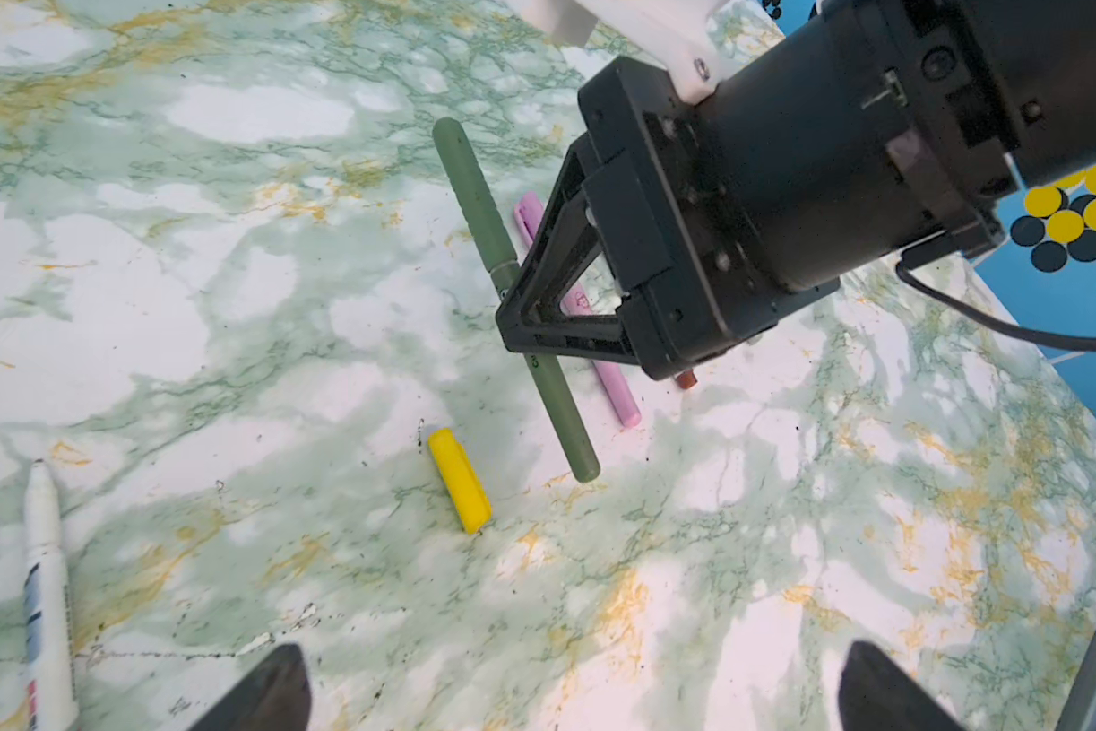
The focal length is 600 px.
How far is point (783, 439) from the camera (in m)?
0.348
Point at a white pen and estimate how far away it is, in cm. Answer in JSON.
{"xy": [53, 709], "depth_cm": 16.4}
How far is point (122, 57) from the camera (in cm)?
28.5
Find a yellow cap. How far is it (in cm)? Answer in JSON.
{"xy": [471, 503], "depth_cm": 24.1}
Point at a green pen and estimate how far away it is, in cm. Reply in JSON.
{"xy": [501, 256], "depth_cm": 22.4}
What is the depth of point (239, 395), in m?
0.234
